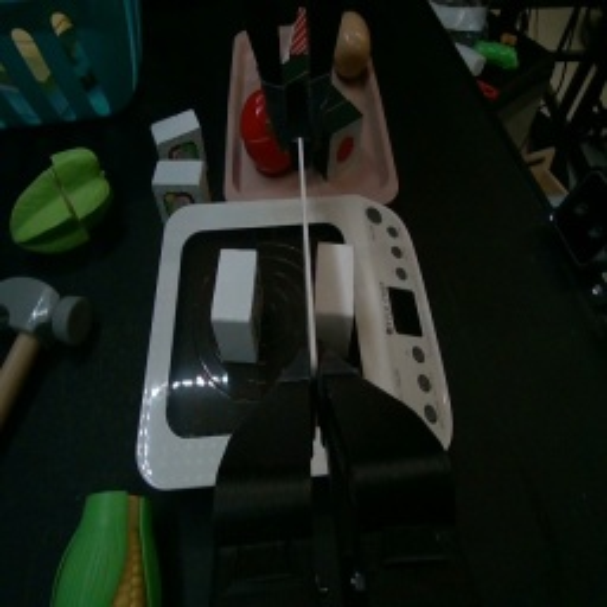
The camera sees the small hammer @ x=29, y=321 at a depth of 22.6 centimetres.
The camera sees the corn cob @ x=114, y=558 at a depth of 16.3 centimetres.
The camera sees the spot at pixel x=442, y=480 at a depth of 7.1 centimetres.
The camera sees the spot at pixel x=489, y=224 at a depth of 29.0 centimetres.
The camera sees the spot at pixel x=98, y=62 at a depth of 29.4 centimetres.
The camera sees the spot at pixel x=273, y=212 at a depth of 24.6 centimetres.
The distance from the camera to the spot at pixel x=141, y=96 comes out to 35.4 centimetres.
